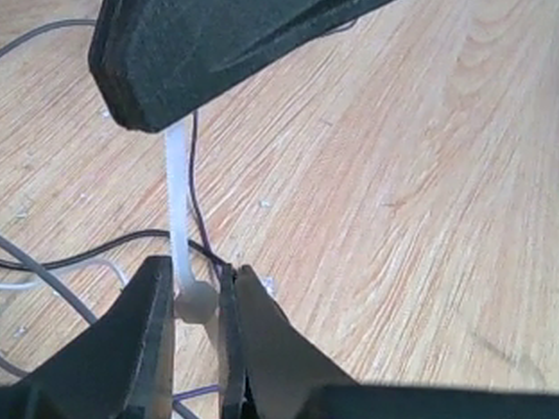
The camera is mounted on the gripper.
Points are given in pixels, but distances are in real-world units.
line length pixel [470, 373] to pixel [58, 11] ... 10 in
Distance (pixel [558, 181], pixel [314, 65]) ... 6 in
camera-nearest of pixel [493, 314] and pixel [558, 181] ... pixel [493, 314]
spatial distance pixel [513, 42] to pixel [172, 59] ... 18 in
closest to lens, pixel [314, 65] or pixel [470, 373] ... pixel [470, 373]
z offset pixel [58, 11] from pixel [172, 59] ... 9 in
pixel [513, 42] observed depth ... 20 in
